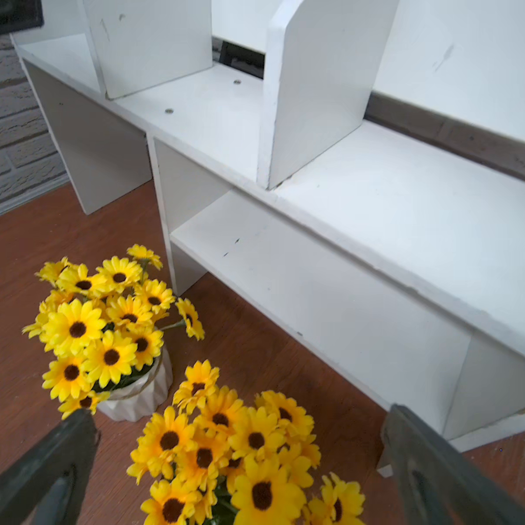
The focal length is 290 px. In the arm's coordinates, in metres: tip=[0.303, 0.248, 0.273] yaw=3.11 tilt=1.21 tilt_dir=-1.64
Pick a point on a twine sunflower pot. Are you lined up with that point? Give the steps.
Twine sunflower pot: pixel (133, 401)
Going straight down, the gripper lands at: (225, 507)
Error right in the image ≈ -0.097 m
Error up in the image ≈ 0.073 m
Image right, in the arm's axes = (cos(yaw), sin(yaw)) = (cos(3.11), sin(3.11)) = (-1.000, 0.032)
Image up, in the arm's axes = (-sin(yaw), cos(yaw)) = (-0.032, -1.000)
Move = error right × image right + error up × image up = -0.097 × (-1.000, 0.032) + 0.073 × (-0.032, -1.000) = (0.095, -0.076) m
Goal = tip + move = (0.303, 0.248) + (0.095, -0.076) = (0.398, 0.172) m
Length of the move = √(0.095² + (-0.076)²) = 0.122 m
Lined up (within 0.02 m)? 0.122 ≥ 0.02, so no
